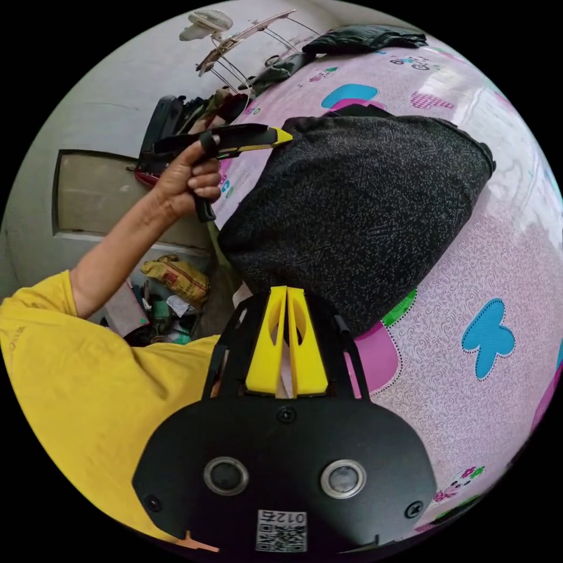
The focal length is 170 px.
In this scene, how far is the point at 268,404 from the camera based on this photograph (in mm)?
47

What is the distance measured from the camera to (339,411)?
1.71 inches

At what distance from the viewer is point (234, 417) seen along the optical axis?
0.042 m

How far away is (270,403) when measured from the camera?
0.155 feet

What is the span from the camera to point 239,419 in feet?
0.137

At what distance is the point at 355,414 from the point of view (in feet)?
0.137

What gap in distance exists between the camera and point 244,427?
1.56 inches

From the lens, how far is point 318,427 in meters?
0.040
